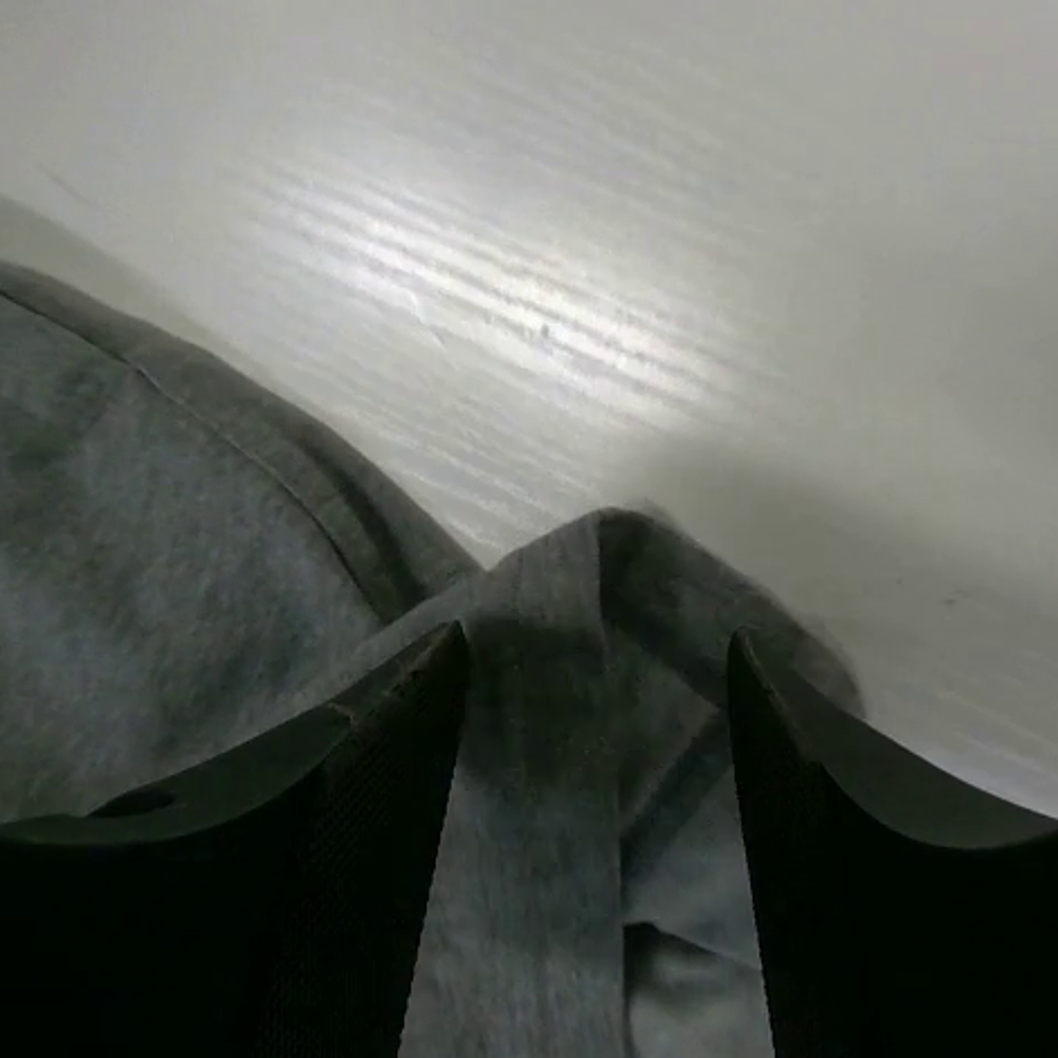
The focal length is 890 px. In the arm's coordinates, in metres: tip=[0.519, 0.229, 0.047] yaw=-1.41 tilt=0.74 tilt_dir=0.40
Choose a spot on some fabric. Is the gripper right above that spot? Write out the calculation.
Fabric: pixel (147, 562)
Spot straight below the gripper: (610, 628)
Gap right in the image ~ -0.096 m
Gap up in the image ~ 0.008 m
Image right, in the arm's axes = (cos(yaw), sin(yaw)) = (cos(-1.41), sin(-1.41)) = (0.160, -0.987)
Image up, in the arm's axes = (-sin(yaw), cos(yaw)) = (0.987, 0.160)
Move = gap right * image right + gap up * image up = -0.096 * (0.160, -0.987) + 0.008 * (0.987, 0.160) = (-0.007, 0.096) m
Target = tip + move = (0.519, 0.229) + (-0.007, 0.096) = (0.512, 0.325) m
Distance to move = sqrt((-0.007)**2 + 0.096**2) = 0.096 m
Lined up (within 0.02 m)? 0.096 >= 0.02, so no
